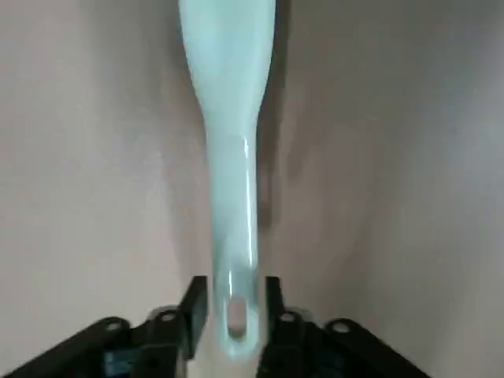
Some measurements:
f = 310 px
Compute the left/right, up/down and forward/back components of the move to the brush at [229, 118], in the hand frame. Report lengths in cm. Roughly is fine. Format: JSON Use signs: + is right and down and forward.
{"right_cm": 0, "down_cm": -9, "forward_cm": -1}

